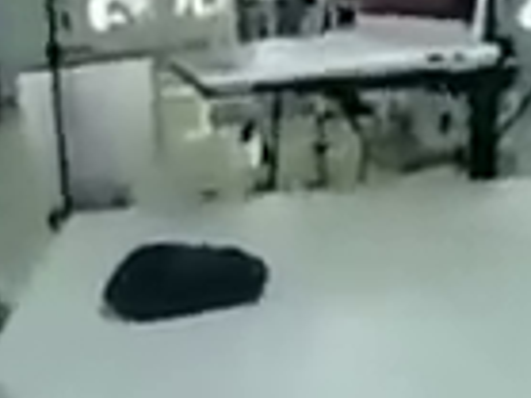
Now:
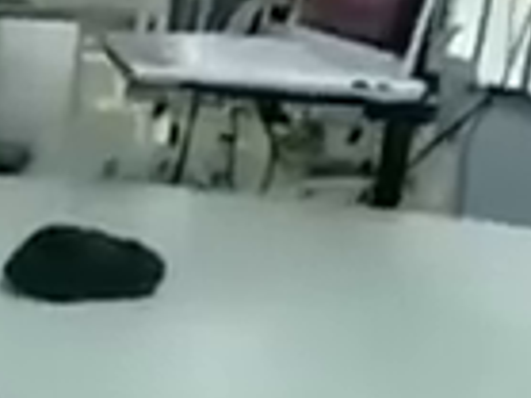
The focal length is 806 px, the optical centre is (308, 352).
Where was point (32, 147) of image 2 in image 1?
[126, 189]
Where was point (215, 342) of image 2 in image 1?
[323, 336]
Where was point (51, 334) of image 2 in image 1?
[160, 353]
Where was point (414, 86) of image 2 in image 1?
[488, 50]
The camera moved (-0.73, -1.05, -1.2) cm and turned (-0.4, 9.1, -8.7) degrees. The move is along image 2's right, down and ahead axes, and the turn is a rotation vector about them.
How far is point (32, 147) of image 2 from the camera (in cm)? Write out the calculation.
Match in image 1: (126, 189)
Lens distortion: too large to triangulate
Depth by eye ≈ 365.8 cm
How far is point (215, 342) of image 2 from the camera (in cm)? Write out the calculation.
Match in image 1: (323, 336)
Lens distortion: small
Without the rotation = (323, 336) rotated by (0.4, -9.1, 8.7) degrees = (197, 323)
Shift in y = 323 − 342 = -19 px
Pixels from centre = 323 − 352 = -29 px
Depth = (focal length × move down − pixels from centre × move ahead) / shift = (806 × (-1.05) − (-29) × (-1.2)) / (-19) = (-846.3 − 34.8) / (-19) = -881.1 / (-19) = 46.4 cm
